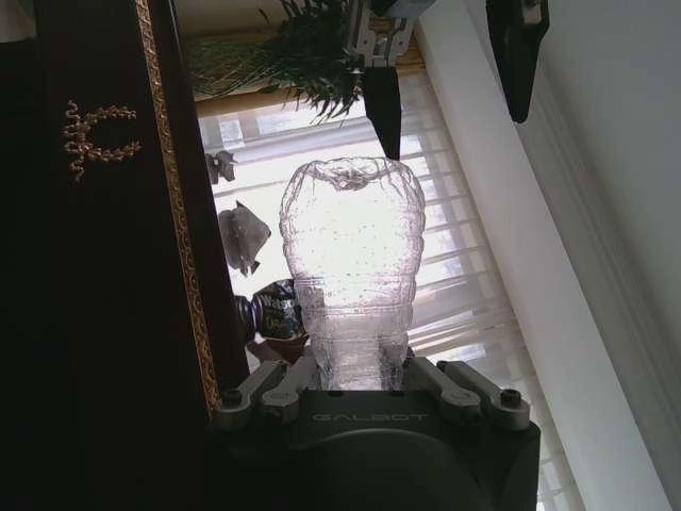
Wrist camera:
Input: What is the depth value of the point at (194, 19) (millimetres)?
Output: Approximately 2856 mm.
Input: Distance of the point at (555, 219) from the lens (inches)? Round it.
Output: 79 in, roughly.
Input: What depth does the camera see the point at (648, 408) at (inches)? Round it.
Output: That's 71 in.
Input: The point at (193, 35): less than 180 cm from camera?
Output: no
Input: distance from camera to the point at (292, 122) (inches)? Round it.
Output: I'd say 121 in.
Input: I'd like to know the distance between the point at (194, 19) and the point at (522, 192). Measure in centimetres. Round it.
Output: My estimate is 245 cm.
